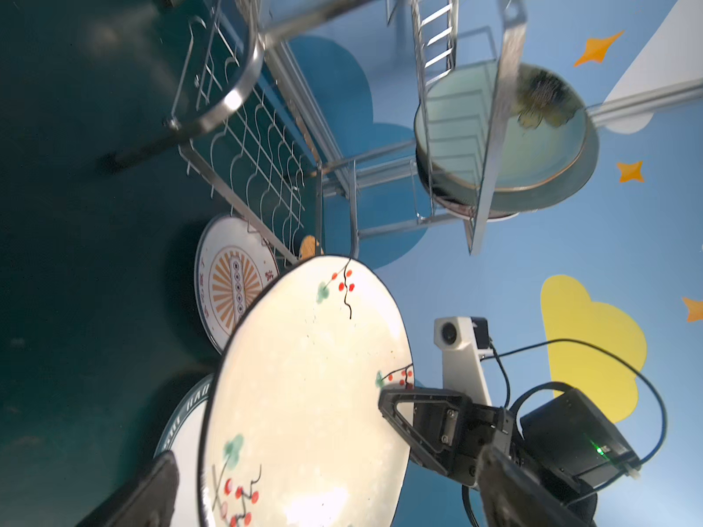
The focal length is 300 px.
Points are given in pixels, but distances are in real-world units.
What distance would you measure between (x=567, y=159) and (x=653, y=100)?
1.895 ft

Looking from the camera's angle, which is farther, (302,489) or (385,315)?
(385,315)

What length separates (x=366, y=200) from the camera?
2.919 ft

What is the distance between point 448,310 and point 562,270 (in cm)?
26.0

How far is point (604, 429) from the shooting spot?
10.12 inches

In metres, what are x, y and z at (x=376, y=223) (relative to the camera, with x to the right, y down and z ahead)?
(0.065, -0.099, 0.863)

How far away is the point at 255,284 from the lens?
436 millimetres

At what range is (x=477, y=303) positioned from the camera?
75.0 cm

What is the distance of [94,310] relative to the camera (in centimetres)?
21.7

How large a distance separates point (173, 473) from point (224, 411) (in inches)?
1.50

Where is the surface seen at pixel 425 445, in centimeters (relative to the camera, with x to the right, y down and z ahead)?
(5.9, 13.9, 23.4)

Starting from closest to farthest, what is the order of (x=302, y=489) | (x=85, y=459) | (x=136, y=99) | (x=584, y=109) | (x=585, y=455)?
(x=302, y=489)
(x=85, y=459)
(x=585, y=455)
(x=136, y=99)
(x=584, y=109)

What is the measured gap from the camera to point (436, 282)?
0.786 meters

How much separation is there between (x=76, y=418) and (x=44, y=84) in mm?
232

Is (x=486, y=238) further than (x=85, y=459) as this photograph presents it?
Yes

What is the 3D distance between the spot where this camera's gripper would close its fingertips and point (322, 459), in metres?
0.111

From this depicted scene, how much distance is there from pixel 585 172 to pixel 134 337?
51.3cm

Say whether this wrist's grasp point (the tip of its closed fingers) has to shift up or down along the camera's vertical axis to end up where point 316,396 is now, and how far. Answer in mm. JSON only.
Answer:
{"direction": "down", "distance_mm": 19}

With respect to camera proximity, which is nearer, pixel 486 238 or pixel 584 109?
pixel 584 109

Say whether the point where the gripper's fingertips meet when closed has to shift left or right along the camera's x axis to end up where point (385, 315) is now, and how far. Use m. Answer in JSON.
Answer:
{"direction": "right", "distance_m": 0.034}

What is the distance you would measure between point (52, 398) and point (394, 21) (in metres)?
0.621

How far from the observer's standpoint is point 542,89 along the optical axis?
42.0 cm

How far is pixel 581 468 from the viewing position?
10.04 inches

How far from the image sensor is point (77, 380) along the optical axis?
0.198m

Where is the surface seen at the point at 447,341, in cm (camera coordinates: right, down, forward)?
(9.6, 7.5, 30.3)

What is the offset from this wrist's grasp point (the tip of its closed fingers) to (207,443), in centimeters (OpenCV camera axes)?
(-4.9, 0.7, 1.9)

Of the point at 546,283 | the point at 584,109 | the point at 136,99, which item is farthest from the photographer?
the point at 546,283
